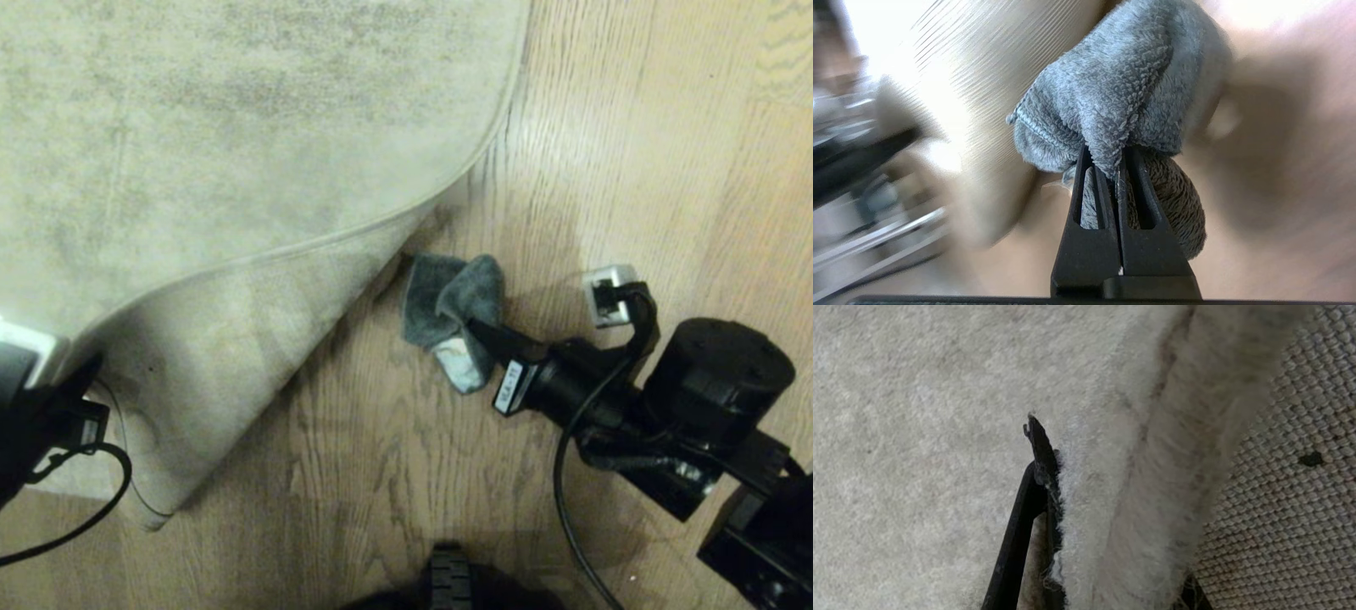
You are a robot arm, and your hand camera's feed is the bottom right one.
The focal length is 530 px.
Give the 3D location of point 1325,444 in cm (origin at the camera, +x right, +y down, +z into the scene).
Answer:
(5.4, -0.3, 12.5)

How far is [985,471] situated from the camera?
0.141 metres

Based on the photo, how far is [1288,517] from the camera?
0.133 meters

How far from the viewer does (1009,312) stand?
4.97 inches

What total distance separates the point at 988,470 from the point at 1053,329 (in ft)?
0.137

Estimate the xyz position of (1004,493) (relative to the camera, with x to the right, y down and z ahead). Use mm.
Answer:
(-22, 10, 142)

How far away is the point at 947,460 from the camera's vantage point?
0.471 ft

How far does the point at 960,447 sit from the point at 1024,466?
0.062ft

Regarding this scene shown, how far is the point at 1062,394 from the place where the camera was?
13.1 cm

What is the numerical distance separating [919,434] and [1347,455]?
0.107m

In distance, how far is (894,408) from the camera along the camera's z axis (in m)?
0.142

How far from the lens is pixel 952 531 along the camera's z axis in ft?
0.498

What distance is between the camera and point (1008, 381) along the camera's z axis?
0.433ft

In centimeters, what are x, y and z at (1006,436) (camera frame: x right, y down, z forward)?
(-2.1, -0.5, 13.7)

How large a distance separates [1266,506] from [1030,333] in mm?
72

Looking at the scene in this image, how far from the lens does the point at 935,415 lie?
140 mm
